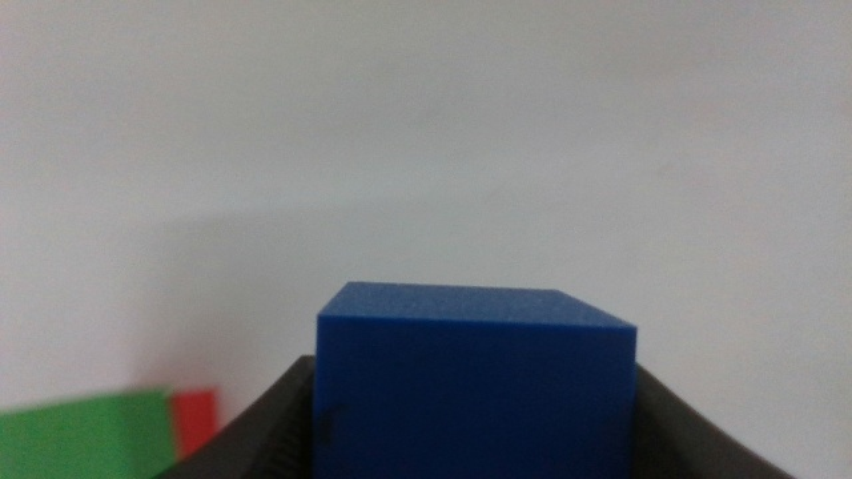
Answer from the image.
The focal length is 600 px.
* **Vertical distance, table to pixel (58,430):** 109 mm
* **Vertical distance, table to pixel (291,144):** 0 mm
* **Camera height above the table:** 327 mm
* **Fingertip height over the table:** 204 mm
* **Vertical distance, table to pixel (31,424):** 108 mm
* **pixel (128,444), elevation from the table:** 98 mm
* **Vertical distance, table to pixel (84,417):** 110 mm
